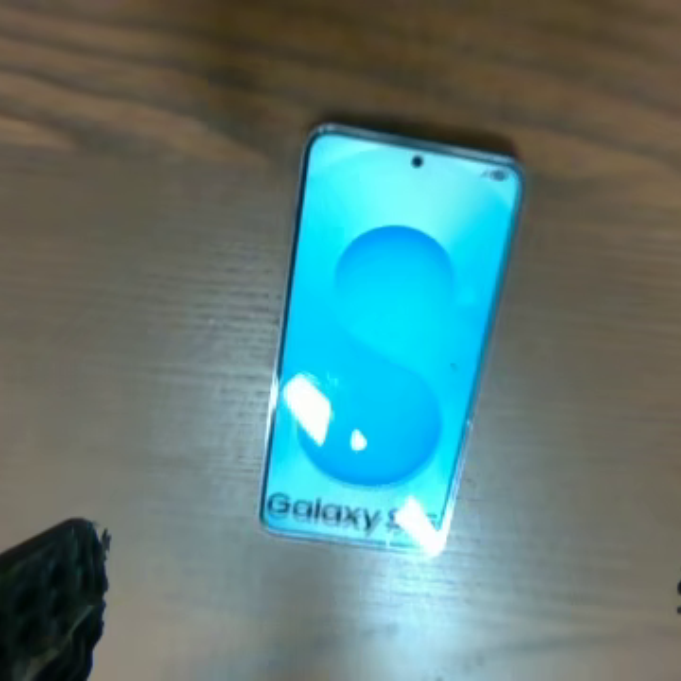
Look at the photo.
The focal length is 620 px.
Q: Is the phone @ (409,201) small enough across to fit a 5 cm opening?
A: No.
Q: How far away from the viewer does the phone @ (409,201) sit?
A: 19.2 cm.
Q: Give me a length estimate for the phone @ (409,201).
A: 14.4 cm.
